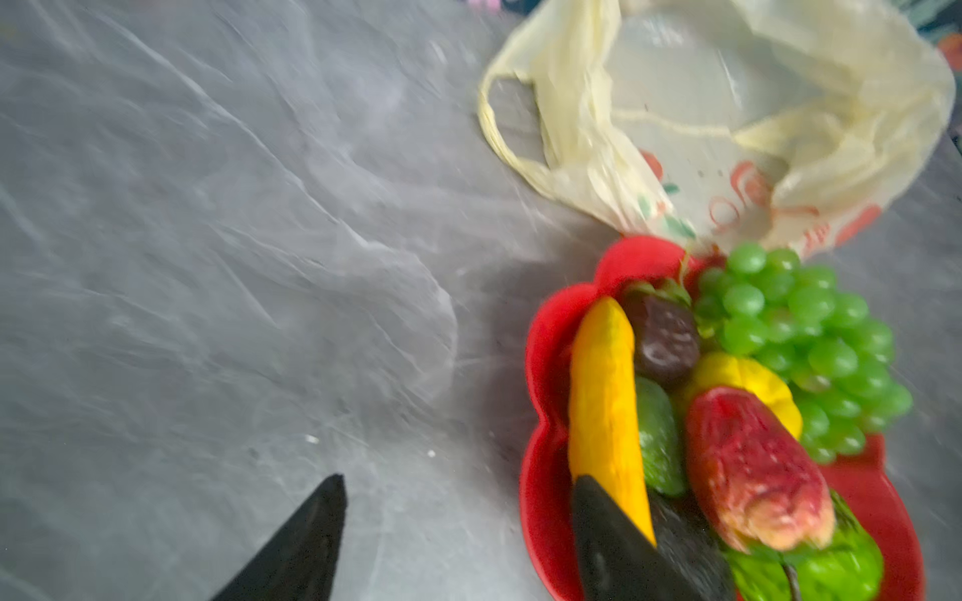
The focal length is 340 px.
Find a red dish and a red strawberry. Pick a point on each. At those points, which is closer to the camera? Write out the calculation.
Red dish: pixel (643, 257), depth ≈ 22.0 cm
Red strawberry: pixel (759, 487), depth ≈ 14.9 cm
Compare the depths: 14.9 < 22.0
Closer to the camera: red strawberry
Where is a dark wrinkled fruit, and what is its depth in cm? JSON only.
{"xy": [663, 322], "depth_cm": 19.4}
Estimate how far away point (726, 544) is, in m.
0.158
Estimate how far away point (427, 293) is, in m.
0.235
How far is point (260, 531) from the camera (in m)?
0.173
